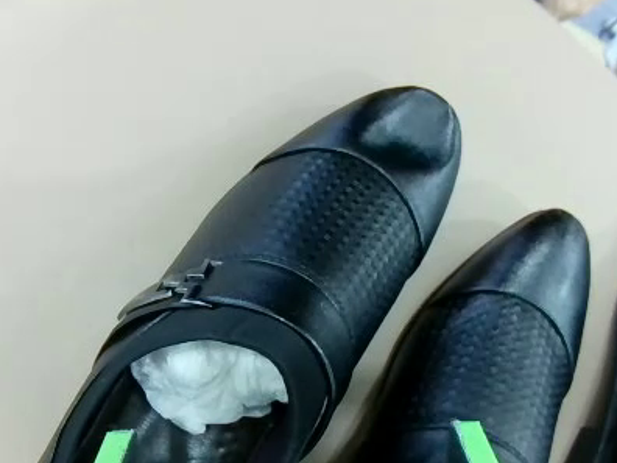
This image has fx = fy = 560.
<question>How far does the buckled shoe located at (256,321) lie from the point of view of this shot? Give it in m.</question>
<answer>0.168 metres</answer>
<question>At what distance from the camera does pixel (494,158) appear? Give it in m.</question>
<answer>0.302 metres</answer>
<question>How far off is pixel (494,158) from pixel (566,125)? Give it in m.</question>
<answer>0.063 metres</answer>
